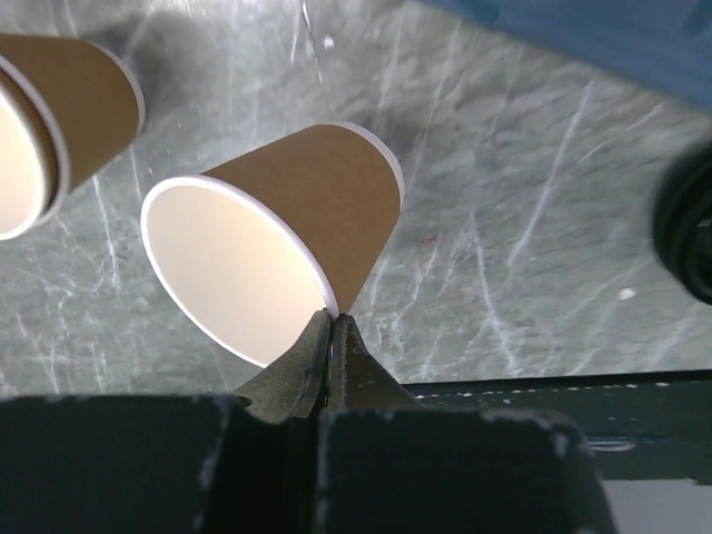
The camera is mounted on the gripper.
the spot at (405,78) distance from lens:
236 mm
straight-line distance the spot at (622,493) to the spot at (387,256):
320 mm
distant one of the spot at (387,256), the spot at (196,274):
The spot at (387,256)
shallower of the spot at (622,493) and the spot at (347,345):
The spot at (347,345)
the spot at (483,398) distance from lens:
353 mm
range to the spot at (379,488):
30 mm
